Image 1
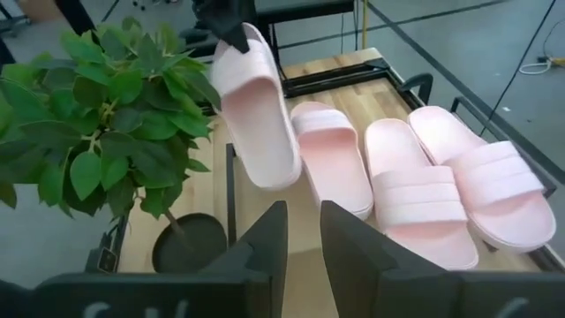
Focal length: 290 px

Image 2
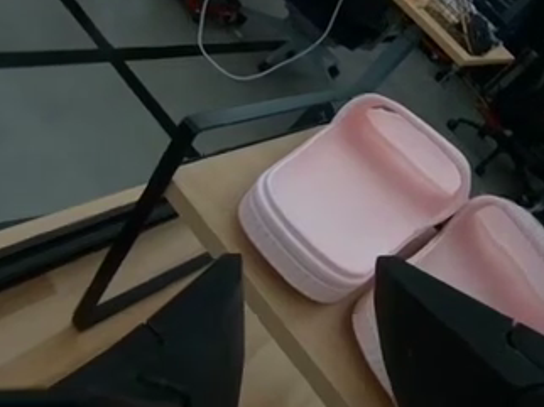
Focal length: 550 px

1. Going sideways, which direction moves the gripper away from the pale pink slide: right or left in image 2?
Left.
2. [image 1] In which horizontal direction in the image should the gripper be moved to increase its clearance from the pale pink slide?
Left.
